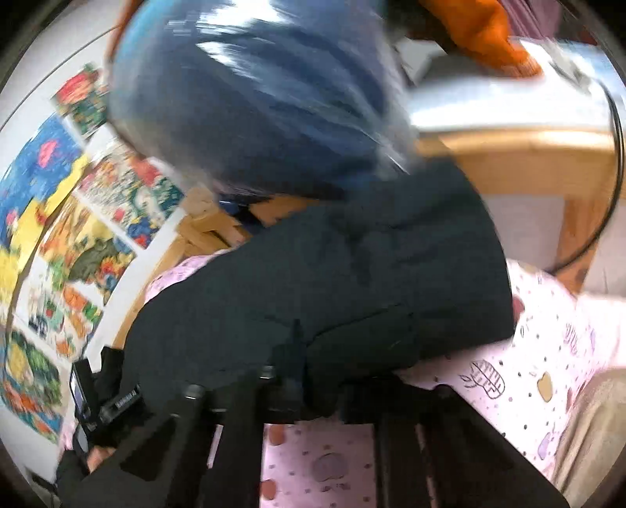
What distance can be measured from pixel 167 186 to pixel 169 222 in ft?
0.427

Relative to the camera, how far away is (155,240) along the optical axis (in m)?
0.701

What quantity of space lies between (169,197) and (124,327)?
49.1cm

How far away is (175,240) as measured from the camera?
74.4 cm

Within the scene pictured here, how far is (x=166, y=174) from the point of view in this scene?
2.305ft

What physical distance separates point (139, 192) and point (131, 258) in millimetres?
231

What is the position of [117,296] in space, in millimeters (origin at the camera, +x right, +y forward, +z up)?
(-673, 615, -109)

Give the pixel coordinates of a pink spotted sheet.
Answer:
(548, 351)

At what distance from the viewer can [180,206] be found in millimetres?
745

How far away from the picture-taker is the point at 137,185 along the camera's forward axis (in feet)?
2.095

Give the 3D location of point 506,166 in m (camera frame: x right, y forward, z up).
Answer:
(0.188, 0.165, 0.096)

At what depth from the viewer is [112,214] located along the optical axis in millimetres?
591

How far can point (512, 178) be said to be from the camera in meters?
0.168

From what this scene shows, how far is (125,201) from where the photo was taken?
2.020ft
